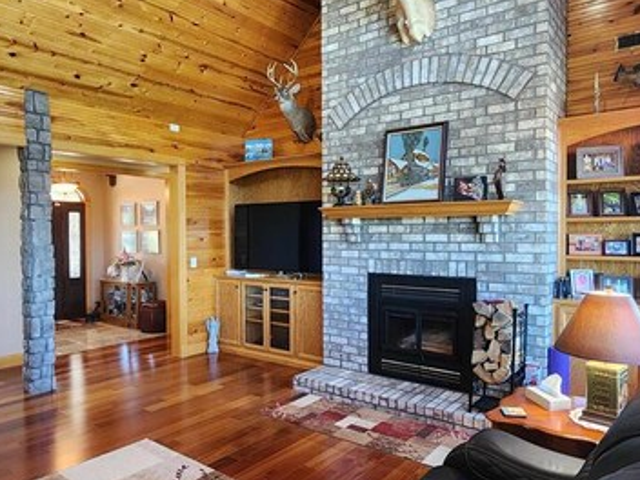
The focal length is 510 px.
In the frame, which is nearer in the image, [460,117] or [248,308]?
[460,117]

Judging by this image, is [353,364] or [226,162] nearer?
[353,364]

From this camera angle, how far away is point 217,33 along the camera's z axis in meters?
5.07

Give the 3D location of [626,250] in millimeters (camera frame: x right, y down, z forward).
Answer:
(2358, 77, 3885)

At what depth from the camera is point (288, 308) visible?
557cm

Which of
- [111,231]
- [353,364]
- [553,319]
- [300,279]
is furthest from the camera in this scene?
[111,231]

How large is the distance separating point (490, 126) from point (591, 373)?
7.32ft

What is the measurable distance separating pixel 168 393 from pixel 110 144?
8.44 ft

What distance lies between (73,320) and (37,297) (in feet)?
13.5

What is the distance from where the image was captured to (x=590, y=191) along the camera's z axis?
408 centimetres

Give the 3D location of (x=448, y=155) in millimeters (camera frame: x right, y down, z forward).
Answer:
(1053, -692, 4167)

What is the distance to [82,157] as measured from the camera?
5267 millimetres

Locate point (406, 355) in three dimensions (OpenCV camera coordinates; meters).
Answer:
(0.75, 1.00, 4.41)

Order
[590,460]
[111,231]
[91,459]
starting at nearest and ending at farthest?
[590,460]
[91,459]
[111,231]

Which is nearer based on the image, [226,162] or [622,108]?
[622,108]

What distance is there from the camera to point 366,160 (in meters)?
4.65

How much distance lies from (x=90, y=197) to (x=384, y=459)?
24.0ft

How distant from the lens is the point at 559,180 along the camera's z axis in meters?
3.97

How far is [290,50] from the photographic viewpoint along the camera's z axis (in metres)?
5.77

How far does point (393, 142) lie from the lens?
4.43m

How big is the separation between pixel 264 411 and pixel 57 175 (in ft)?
20.6

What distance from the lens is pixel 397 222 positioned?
4.44m

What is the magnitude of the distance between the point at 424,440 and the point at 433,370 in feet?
2.88
